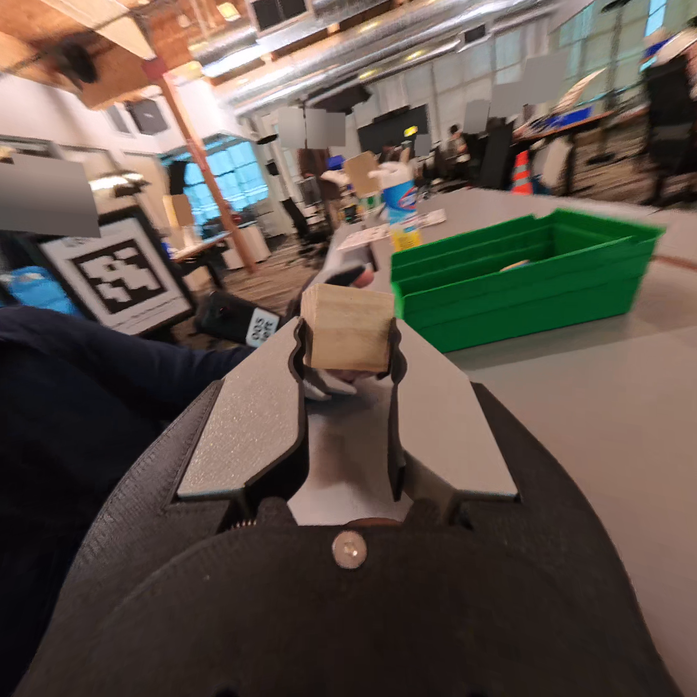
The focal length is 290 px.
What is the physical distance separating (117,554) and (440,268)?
0.560 meters

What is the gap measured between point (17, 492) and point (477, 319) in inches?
19.92

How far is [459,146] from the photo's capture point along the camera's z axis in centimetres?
396.4

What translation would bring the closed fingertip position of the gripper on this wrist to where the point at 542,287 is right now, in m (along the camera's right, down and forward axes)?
(0.229, -0.057, 0.192)

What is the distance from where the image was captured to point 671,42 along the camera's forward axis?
2.138 m

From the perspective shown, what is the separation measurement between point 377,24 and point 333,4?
1274 mm

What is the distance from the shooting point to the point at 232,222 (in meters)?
4.583

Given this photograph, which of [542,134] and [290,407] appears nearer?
[290,407]

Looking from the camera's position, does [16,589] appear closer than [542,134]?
Yes

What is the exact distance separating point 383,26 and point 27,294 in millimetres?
5738

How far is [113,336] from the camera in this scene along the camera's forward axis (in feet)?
1.344

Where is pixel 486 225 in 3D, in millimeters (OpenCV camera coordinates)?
(424, -379, 898)

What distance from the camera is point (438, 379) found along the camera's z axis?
95 mm

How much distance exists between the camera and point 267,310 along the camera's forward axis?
1.032 feet

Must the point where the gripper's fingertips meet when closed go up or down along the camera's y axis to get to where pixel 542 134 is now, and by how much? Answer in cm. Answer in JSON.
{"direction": "up", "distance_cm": 245.5}

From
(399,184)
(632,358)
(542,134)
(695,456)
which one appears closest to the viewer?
(695,456)

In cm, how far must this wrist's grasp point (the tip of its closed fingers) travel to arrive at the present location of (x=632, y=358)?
33.6

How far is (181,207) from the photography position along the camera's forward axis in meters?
2.163

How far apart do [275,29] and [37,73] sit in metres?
2.873

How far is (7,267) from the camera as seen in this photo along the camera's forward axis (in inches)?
72.80

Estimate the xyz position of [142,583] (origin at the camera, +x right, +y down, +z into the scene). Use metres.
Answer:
(-0.034, 0.039, 0.048)

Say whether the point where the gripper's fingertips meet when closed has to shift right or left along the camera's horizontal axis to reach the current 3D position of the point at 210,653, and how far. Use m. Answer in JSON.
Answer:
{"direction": "left", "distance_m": 0.018}

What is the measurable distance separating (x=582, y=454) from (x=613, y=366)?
12.8 centimetres

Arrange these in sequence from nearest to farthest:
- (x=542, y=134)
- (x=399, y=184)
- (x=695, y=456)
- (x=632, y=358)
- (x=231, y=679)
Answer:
(x=231, y=679) → (x=695, y=456) → (x=632, y=358) → (x=399, y=184) → (x=542, y=134)

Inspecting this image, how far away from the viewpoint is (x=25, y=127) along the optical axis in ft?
10.695

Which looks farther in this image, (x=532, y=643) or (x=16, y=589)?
(x=16, y=589)

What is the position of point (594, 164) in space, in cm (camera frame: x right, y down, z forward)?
(373.5, -279.1, 444.7)
